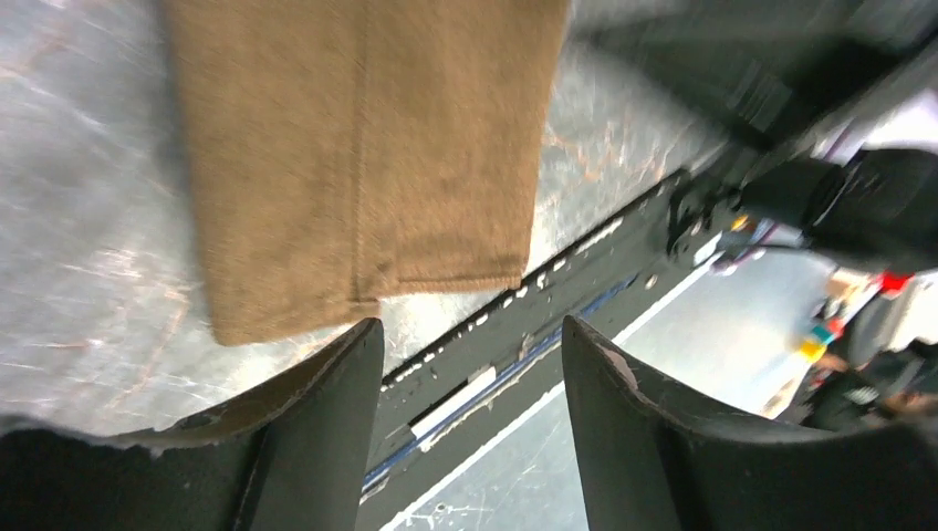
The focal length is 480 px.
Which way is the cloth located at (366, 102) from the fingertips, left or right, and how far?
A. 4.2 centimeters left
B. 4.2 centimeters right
A
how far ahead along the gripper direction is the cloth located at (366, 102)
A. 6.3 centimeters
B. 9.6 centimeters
B
